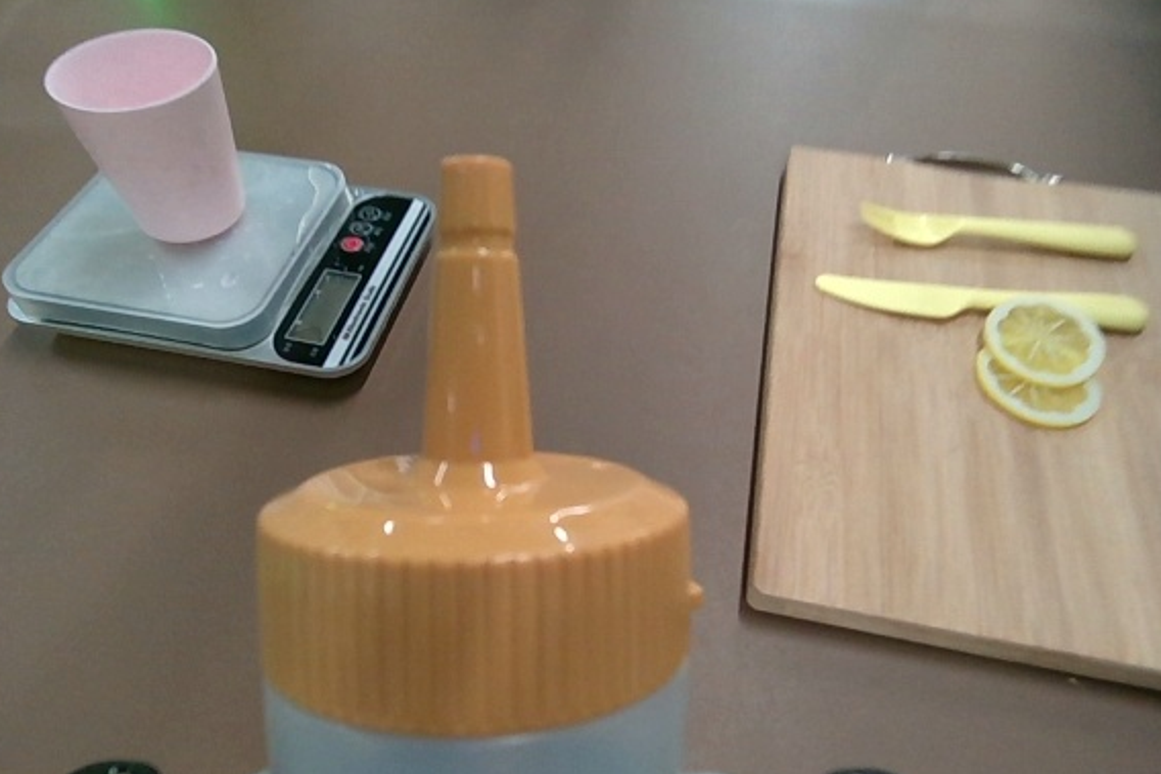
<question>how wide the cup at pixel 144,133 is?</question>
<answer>7 cm</answer>
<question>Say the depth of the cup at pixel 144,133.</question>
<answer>36 cm</answer>
